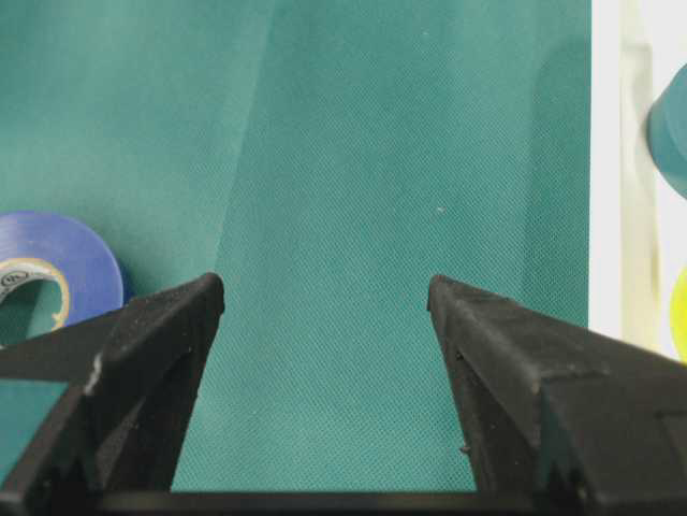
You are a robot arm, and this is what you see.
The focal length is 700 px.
distance from camera to the spot at pixel x=392, y=448? In centimeters, please. Round it. Write numbers in words.
Twenty-five centimetres
From the camera, how far is the spot at pixel x=248, y=434? In centimeters, please. Round it. Write numbers in words.
Twenty-five centimetres
hey which is further back, the spot at pixel x=39, y=175 or the spot at pixel x=636, y=358
The spot at pixel x=39, y=175
What is the true 3D distance from the spot at pixel x=248, y=434 to the spot at pixel x=286, y=97? In centimeters, please. Round it. Write numbers in words.
Fourteen centimetres
